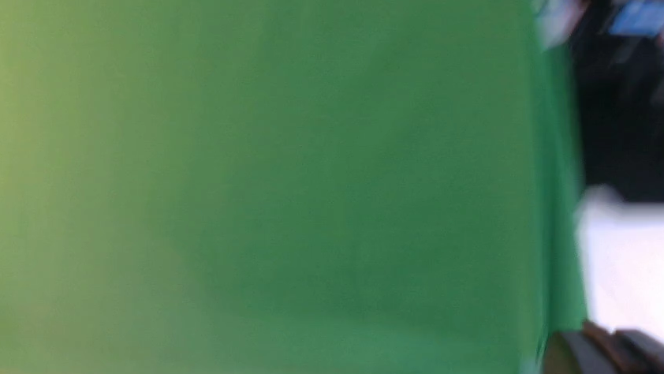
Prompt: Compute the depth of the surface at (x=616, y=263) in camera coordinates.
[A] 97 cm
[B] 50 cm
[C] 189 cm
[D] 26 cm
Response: A

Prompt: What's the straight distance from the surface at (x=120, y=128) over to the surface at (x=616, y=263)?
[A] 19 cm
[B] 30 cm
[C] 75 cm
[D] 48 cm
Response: C

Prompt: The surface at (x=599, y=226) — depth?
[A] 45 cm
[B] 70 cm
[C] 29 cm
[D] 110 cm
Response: D

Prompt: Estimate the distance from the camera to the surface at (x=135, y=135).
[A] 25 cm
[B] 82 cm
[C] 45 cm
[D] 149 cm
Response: C

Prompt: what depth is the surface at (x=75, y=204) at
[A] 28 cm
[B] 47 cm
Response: B

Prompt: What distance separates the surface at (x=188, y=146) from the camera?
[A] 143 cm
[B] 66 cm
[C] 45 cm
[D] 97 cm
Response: C

